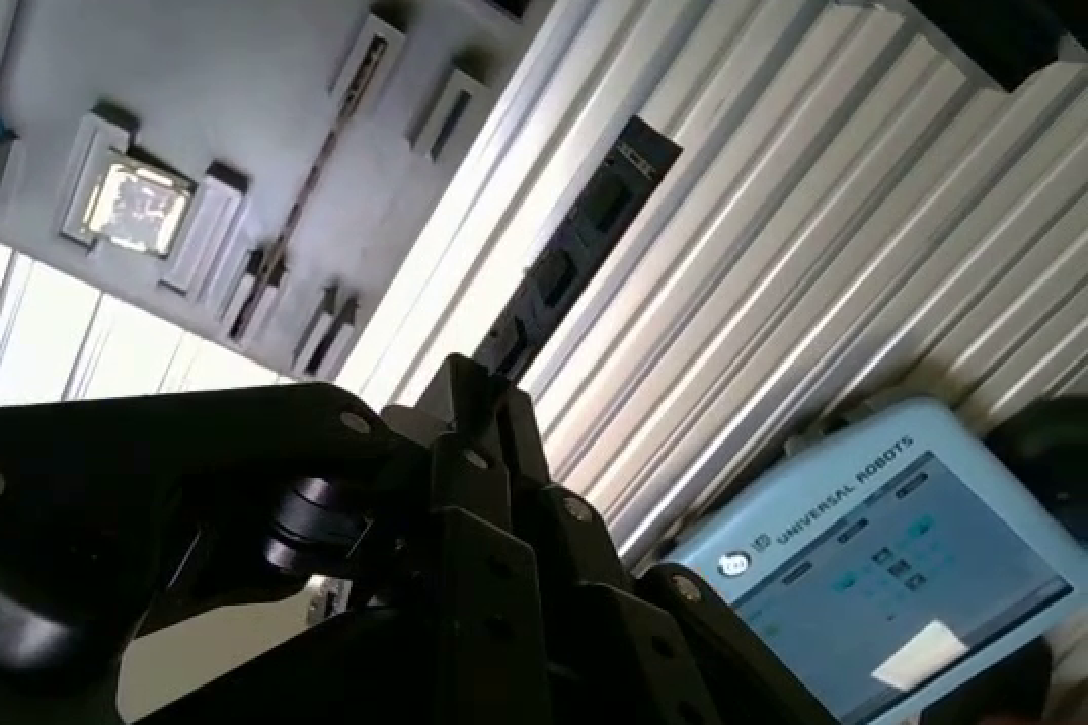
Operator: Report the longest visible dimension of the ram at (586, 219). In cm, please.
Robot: It's 5.1 cm long.
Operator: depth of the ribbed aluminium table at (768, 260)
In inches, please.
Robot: I'd estimate 14.4 in.
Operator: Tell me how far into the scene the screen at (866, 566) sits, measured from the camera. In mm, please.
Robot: About 432 mm from the camera.
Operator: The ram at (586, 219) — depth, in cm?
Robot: I'd estimate 14.3 cm.
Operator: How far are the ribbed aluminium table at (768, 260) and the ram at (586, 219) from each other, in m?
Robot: Close to 0.259 m.
